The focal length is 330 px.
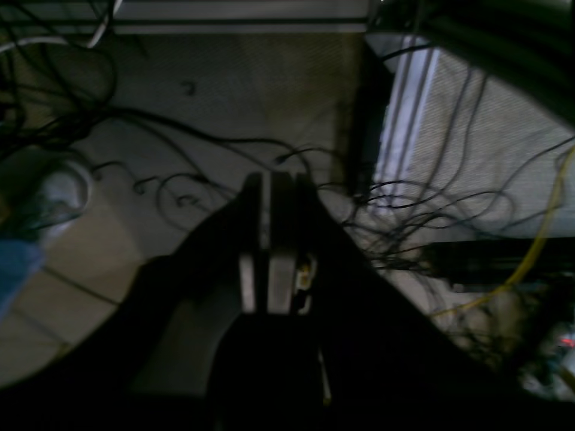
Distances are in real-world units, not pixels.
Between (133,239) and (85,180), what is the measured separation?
0.209m

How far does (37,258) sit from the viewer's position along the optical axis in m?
0.616

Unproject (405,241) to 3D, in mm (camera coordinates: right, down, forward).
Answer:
(289, 64, 814)

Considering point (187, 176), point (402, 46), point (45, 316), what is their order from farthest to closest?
point (45, 316)
point (187, 176)
point (402, 46)

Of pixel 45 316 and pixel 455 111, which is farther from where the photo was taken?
pixel 45 316

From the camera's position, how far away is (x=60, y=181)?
682 millimetres

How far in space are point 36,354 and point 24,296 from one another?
339 mm

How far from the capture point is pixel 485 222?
772 millimetres

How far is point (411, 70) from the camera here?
0.548 metres

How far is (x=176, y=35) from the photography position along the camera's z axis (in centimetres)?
57.4

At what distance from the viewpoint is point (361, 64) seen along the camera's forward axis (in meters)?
0.583

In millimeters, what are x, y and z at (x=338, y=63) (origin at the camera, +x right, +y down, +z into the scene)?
(89, -269, 585)

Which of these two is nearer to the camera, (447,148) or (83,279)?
(447,148)

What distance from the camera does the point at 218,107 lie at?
0.645m

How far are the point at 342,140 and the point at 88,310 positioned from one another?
0.975 metres

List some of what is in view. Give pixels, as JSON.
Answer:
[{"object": "yellow cable", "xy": [540, 240]}]

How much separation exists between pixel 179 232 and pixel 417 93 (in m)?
0.620

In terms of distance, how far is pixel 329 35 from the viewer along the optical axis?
561 mm
